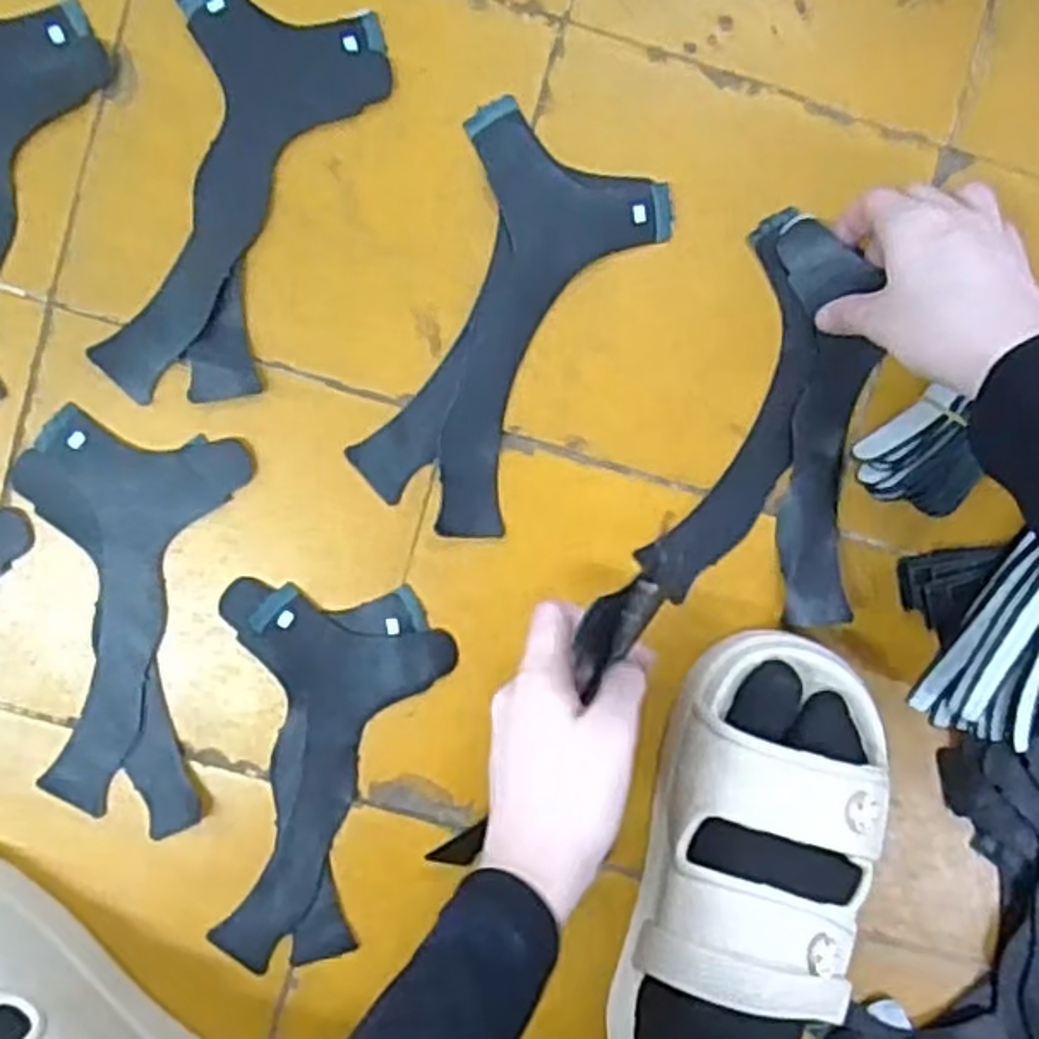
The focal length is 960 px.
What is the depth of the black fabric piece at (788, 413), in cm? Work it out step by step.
Endpoints: (859, 253), (788, 621)
Physical span ≈ 18.8 cm
Span in pixels = √((859 - 788)² + (621 - 253)²) = 375 px
Distance = focal length × physical span / span in pixels = 960 × 18.8 / 375 = 48.1 cm
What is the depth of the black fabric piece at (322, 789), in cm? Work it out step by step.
Endpoints: (272, 587), (260, 975)
Physical span ≈ 20.2 cm
Span in pixels = √((272 - 260)² + (975 - 587)²) = 388 px
Distance = focal length × physical span / span in pixels = 960 × 20.2 / 388 = 50.0 cm
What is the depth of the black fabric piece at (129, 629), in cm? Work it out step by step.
Endpoints: (219, 440), (156, 840)
Physical span ≈ 20.4 cm
Span in pixels = √((219 - 156)² + (840 - 440)²) = 405 px
Distance = focal length × physical span / span in pixels = 960 × 20.4 / 405 = 48.4 cm
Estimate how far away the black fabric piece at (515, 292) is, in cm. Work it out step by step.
Endpoints: (642, 178), (440, 535)
Physical span ≈ 20.5 cm
Span in pixels = √((642 - 440)² + (535 - 178)²) = 410 px
Distance = focal length × physical span / span in pixels = 960 × 20.5 / 410 = 48.0 cm
